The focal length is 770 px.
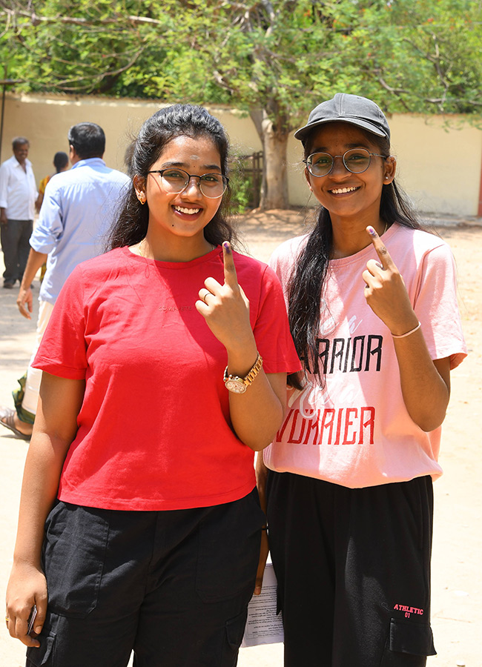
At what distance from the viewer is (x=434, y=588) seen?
357cm

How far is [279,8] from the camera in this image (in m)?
14.7

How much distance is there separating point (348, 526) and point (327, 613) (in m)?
0.27

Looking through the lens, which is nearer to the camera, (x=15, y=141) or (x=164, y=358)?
(x=164, y=358)

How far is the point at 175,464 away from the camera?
5.55ft

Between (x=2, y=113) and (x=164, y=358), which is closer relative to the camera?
(x=164, y=358)

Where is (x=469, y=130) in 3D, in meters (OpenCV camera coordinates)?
(5.55, -4.92, 18.62)

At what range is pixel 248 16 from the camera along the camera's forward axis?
1561 cm

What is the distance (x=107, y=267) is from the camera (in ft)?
5.96

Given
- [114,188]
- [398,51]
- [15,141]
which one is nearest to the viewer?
[114,188]

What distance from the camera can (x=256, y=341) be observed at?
71.0 inches

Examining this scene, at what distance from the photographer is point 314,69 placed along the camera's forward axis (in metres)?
15.0

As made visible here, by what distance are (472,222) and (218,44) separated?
7.23 meters

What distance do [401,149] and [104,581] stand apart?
18477 millimetres

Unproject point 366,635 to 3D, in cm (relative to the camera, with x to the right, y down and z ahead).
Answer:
(30, 72, 184)

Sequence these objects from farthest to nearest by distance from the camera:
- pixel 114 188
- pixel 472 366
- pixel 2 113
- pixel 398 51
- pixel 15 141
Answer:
pixel 2 113, pixel 398 51, pixel 15 141, pixel 472 366, pixel 114 188

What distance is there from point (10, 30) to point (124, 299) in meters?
16.7

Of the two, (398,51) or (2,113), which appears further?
(2,113)

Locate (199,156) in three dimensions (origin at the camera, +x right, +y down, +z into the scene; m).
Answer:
(-0.10, -0.42, 1.82)

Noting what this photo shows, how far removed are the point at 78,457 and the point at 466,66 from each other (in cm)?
1878

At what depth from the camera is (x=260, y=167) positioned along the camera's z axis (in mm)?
19688

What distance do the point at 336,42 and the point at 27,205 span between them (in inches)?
291

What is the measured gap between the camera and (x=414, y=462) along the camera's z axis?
189 centimetres
